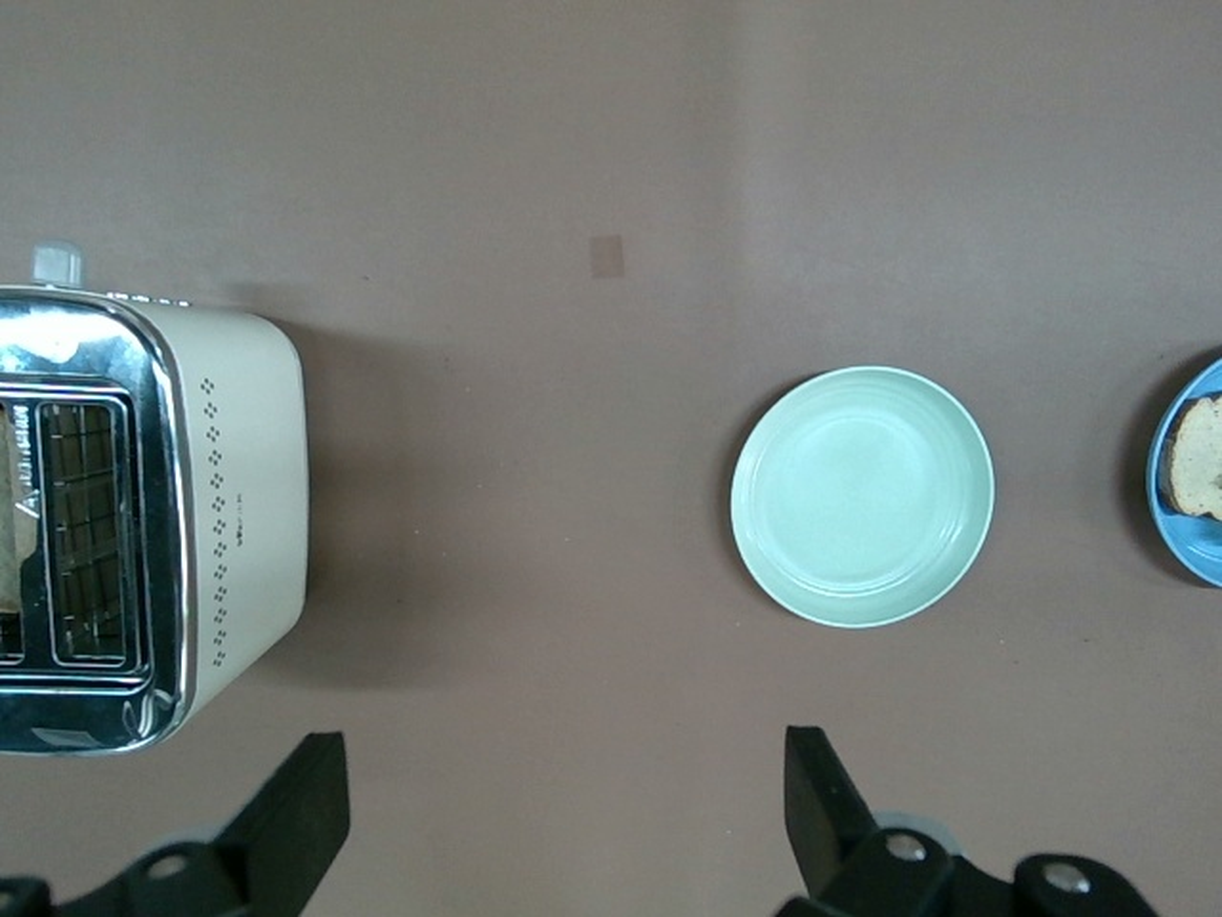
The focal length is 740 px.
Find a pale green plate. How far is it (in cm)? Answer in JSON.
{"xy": [863, 476], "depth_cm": 56.3}
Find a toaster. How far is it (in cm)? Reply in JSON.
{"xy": [155, 486], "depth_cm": 37.5}
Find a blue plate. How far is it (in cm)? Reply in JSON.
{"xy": [1194, 535], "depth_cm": 57.4}
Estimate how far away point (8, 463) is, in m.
0.374
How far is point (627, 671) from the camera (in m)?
0.589
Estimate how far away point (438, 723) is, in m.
0.591
